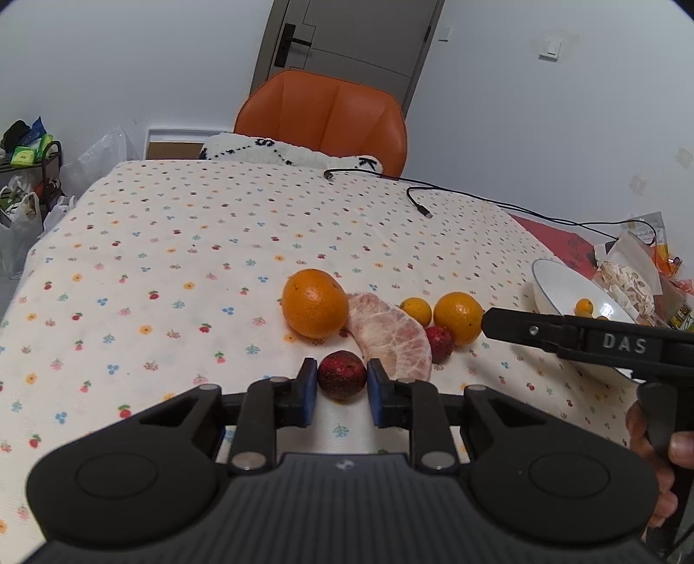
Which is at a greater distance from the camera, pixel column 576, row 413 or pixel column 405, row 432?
Pixel column 576, row 413.
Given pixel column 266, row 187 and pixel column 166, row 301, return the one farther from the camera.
Pixel column 266, row 187.
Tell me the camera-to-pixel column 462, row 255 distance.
362mm.
